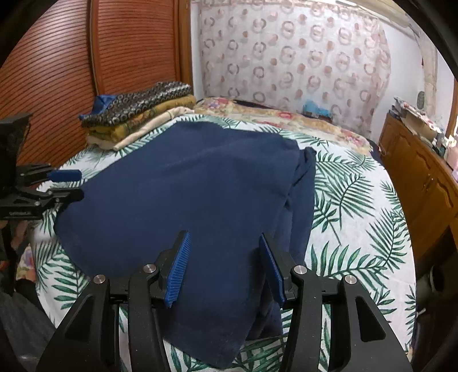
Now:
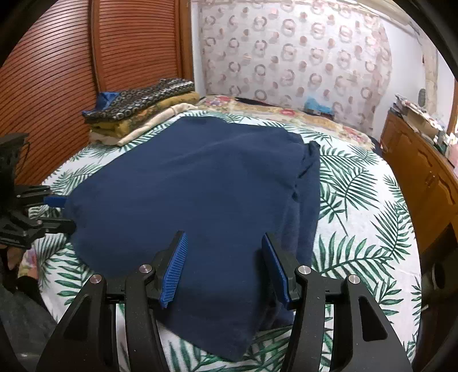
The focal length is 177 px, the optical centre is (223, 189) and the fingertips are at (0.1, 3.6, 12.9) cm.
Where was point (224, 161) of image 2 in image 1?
[219, 167]
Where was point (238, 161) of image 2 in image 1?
[233, 167]
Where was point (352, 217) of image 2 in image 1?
[346, 226]
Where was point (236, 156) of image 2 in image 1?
[231, 162]
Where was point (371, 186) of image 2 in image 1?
[367, 193]
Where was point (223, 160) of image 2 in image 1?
[218, 166]
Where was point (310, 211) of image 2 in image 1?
[303, 221]
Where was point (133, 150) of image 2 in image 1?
[129, 156]
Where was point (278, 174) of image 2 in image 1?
[272, 183]
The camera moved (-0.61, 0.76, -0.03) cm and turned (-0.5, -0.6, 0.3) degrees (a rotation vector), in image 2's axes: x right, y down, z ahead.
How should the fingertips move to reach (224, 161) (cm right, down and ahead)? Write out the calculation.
Same point in image 1: (219, 167)
Lens distortion: small
Corrected for the turn = (219, 167) rotated by (0.5, 0.6, -0.3) degrees = (221, 165)
Parallax in y = 165 - 161 = 4 px, too small to triangulate
Depth by eye ≈ 20.6 cm
Right of the camera = (x - centre x) × depth / focal length = (224 - 223) × 20.6 / 177 = 0.1 cm
Down from the camera = (y - centre y) × depth / focal length = (161 - 189) × 20.6 / 177 = -3.3 cm
Offset = (right, down, depth) - fingertips = (0.1, -3.3, 20.6) - (0.1, 3.6, 12.9) = (0.0, -6.9, 7.7) cm
If I closed now, would that point be between the fingertips? no
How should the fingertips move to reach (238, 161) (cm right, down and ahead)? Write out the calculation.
Same point in image 1: (233, 167)
Lens distortion: small
Corrected for the turn = (233, 167) rotated by (0.5, 0.6, -0.3) degrees = (235, 165)
Parallax in y = 165 - 161 = 4 px, too small to triangulate
Depth by eye ≈ 20.5 cm
Right of the camera = (x - centre x) × depth / focal length = (238 - 223) × 20.5 / 177 = 1.7 cm
Down from the camera = (y - centre y) × depth / focal length = (161 - 189) × 20.5 / 177 = -3.2 cm
Offset = (right, down, depth) - fingertips = (1.7, -3.2, 20.5) - (0.1, 3.6, 12.9) = (1.6, -6.8, 7.6) cm
If I closed now, would that point be between the fingertips? no
